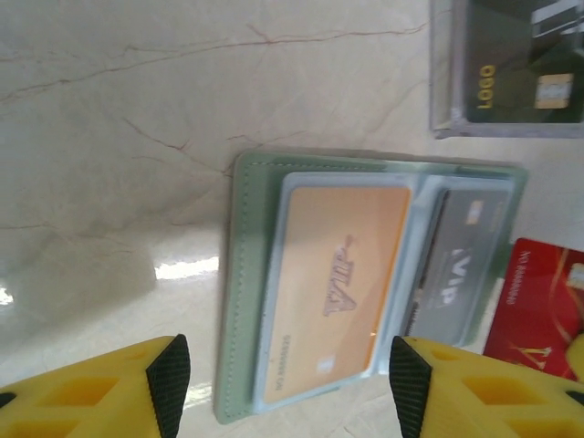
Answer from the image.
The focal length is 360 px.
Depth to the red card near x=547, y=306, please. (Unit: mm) 163mm.
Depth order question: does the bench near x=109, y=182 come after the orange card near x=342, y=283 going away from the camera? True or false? False.
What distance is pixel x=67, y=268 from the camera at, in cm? 9.6cm, roughly.
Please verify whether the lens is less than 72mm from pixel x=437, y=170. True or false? False.
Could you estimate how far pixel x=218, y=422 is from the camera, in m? Its depth is about 0.140m.
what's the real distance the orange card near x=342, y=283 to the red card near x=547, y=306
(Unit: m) Somewhere around 0.105m.
